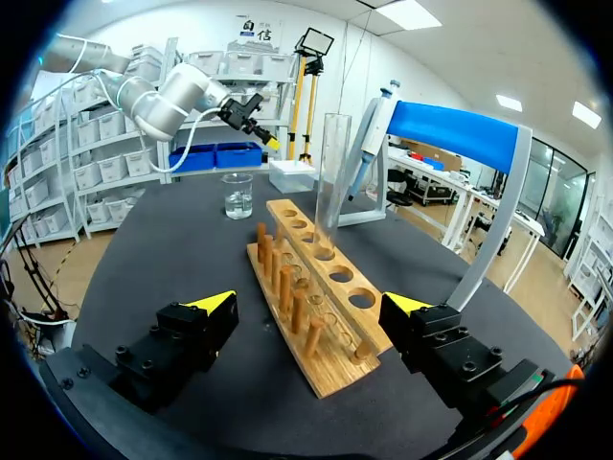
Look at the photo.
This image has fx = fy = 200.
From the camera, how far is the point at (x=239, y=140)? 2059 mm
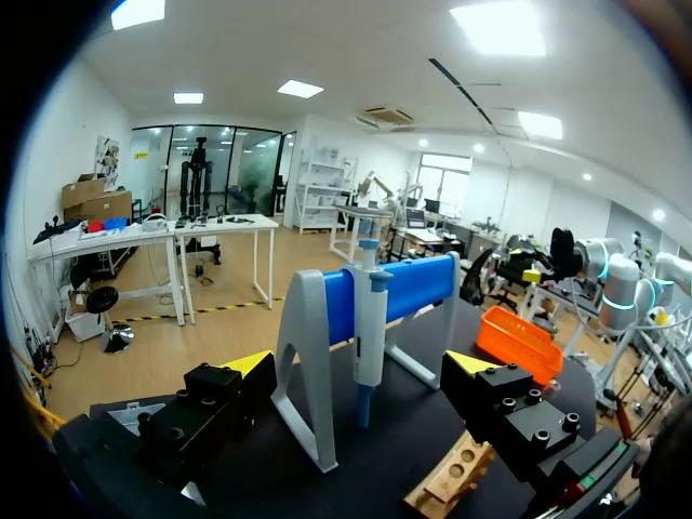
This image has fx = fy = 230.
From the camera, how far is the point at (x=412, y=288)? 286 mm
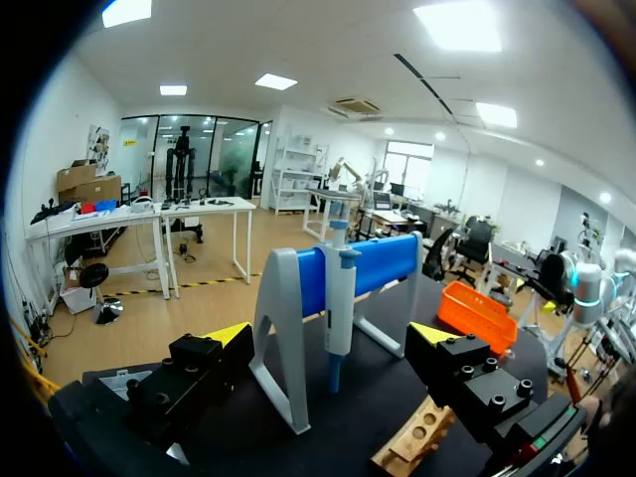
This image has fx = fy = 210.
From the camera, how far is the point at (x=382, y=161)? 6031 mm
